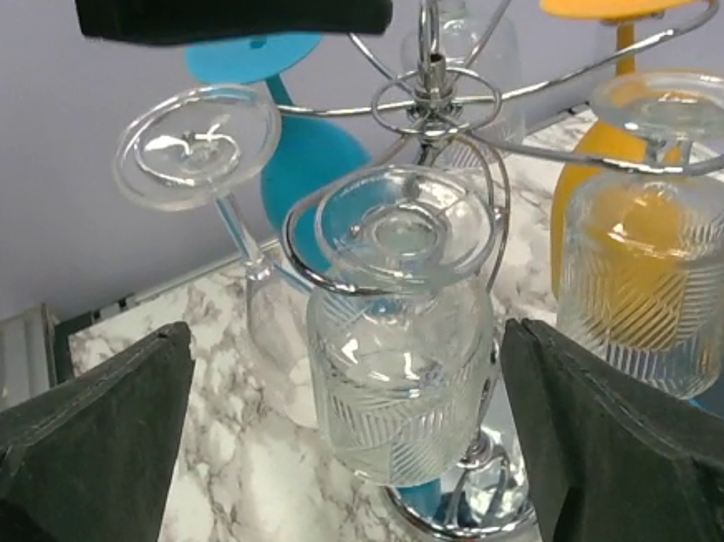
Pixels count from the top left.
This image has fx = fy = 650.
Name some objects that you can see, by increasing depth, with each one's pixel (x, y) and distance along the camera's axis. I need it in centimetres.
clear wine glass: [401, 372]; 21.2 cm
clear ribbed glass: [398, 382]; 21.3 cm
clear wine glass: [193, 148]; 26.0 cm

